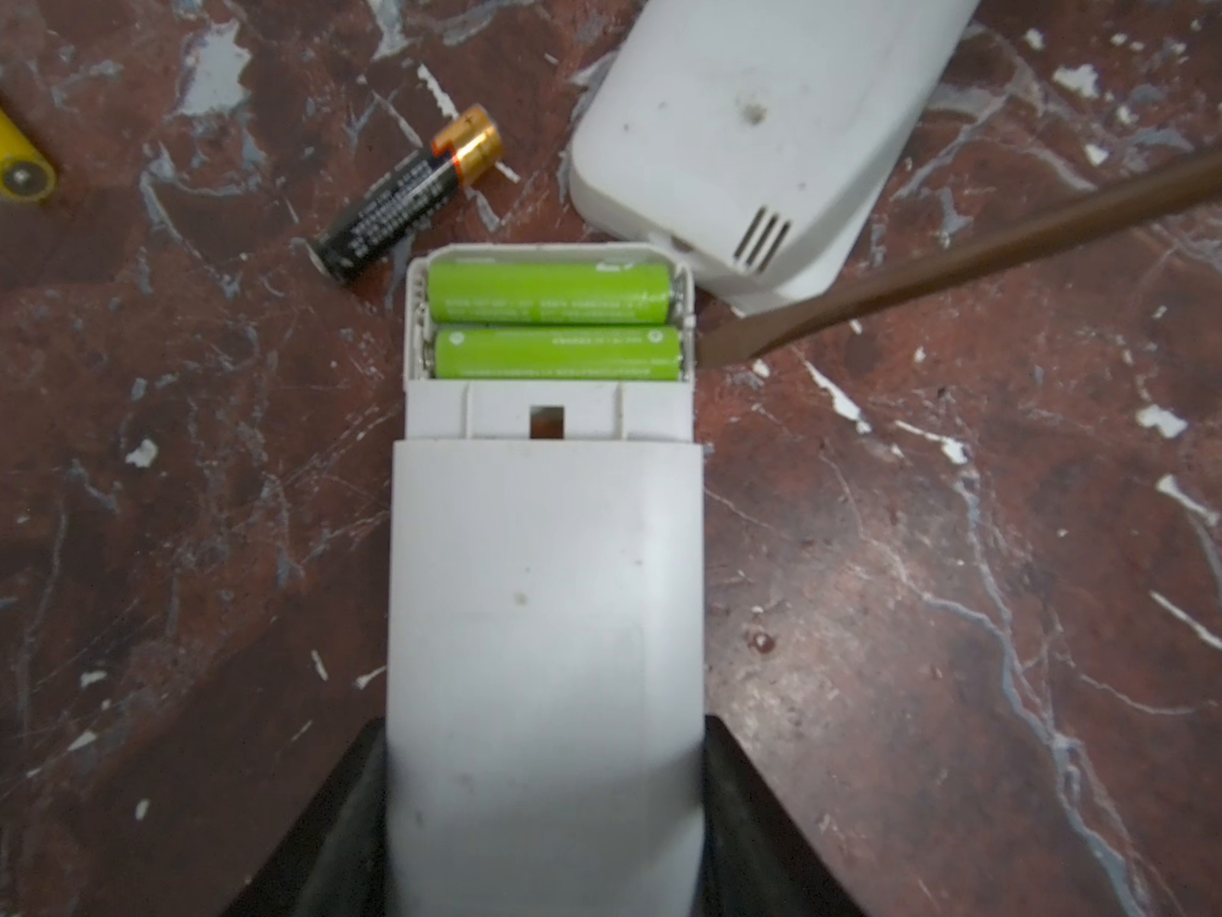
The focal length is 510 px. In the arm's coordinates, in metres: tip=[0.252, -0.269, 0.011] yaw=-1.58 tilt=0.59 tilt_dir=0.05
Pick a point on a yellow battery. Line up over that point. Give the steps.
Yellow battery: at (10, 160)
Where the gripper would land: (544, 754)
Error right in the picture ≈ -0.107 m
Error up in the picture ≈ 0.106 m
Picture right, in the arm's axes = (cos(yaw), sin(yaw)) = (cos(-1.58), sin(-1.58)) = (-0.009, -1.000)
Picture up, in the arm's axes = (-sin(yaw), cos(yaw)) = (1.000, -0.009)
Move = error right × picture right + error up × picture up = -0.107 × (-0.009, -1.000) + 0.106 × (1.000, -0.009) = (0.107, 0.106) m
Target = tip + move = (0.252, -0.269) + (0.107, 0.106) = (0.359, -0.163) m
Length of the move = √(0.107² + 0.106²) = 0.151 m
Already lined up (within 0.02 m)? 0.151 ≥ 0.02, so no
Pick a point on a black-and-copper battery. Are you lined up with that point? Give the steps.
Black-and-copper battery: at (412, 192)
Where the gripper would land: (544, 754)
Error right in the picture ≈ -0.026 m
Error up in the picture ≈ 0.098 m
Picture right, in the arm's axes = (cos(yaw), sin(yaw)) = (cos(-1.58), sin(-1.58)) = (-0.009, -1.000)
Picture up, in the arm's axes = (-sin(yaw), cos(yaw)) = (1.000, -0.009)
Move = error right × picture right + error up × picture up = -0.026 × (-0.009, -1.000) + 0.098 × (1.000, -0.009) = (0.098, 0.025) m
Target = tip + move = (0.252, -0.269) + (0.098, 0.025) = (0.350, -0.244) m
Length of the move = √(0.098² + 0.025²) = 0.101 m
Lined up (within 0.02 m)? 0.101 ≥ 0.02, so no
